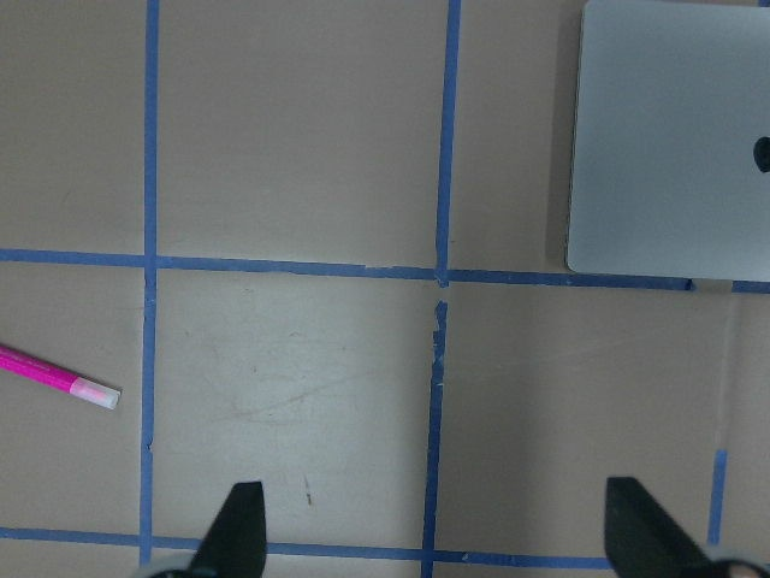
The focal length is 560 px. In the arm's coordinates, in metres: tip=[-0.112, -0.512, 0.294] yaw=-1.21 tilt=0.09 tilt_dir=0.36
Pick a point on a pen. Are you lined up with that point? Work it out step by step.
Pen: at (25, 366)
Going straight down, the gripper lands at: (406, 350)
Error right in the picture ≈ -0.313 m
Error up in the picture ≈ -0.006 m
Picture right, in the arm's axes = (cos(yaw), sin(yaw)) = (cos(-1.21), sin(-1.21)) = (0.353, -0.936)
Picture up, in the arm's axes = (-sin(yaw), cos(yaw)) = (0.936, 0.353)
Move = error right * picture right + error up * picture up = -0.313 * (0.353, -0.936) + (-0.006) * (0.936, 0.353) = (-0.116, 0.291) m
Goal = tip + move = (-0.112, -0.512) + (-0.116, 0.291) = (-0.228, -0.221) m
Length of the move = sqrt((-0.116)^2 + 0.291^2) = 0.313 m
Lined up (within 0.02 m)? 0.313 >= 0.02, so no
